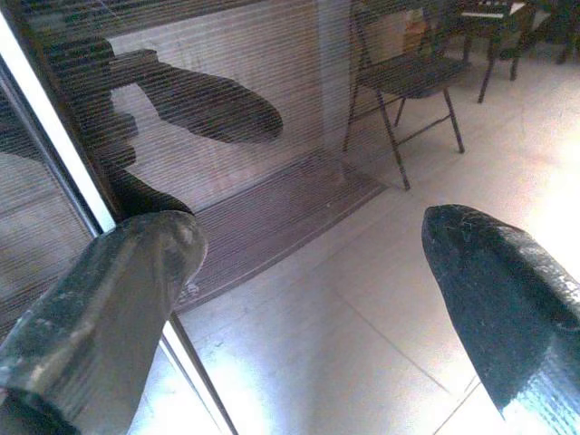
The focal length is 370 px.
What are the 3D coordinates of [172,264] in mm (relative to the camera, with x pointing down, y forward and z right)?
(11, 83, -26)

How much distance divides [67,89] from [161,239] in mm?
37

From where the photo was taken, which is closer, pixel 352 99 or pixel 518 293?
pixel 518 293

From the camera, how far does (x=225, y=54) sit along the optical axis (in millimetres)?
112

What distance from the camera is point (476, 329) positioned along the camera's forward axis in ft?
0.250

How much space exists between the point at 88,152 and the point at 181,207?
0.037m

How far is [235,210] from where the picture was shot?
139mm

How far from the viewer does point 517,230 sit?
74mm

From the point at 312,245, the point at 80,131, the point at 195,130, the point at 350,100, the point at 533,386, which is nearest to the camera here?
the point at 533,386

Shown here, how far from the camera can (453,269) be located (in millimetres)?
84

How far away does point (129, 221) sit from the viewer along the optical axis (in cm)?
8.3

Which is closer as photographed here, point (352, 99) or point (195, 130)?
point (195, 130)

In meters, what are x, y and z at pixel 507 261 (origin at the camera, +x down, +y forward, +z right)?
(0.009, 0.066, 0.040)

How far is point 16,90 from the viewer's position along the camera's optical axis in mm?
71

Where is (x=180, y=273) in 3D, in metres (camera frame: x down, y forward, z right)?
(0.014, 0.087, -0.025)

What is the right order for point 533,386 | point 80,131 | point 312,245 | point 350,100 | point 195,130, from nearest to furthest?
point 533,386
point 80,131
point 195,130
point 350,100
point 312,245

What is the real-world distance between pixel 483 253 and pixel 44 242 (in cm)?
11.1

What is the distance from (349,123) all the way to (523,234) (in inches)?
3.81

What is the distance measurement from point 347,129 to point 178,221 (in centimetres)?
9.5

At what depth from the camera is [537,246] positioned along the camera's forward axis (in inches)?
2.73

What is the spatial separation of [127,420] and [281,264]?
0.119 meters

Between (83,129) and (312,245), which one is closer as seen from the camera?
(83,129)

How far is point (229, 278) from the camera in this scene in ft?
0.527
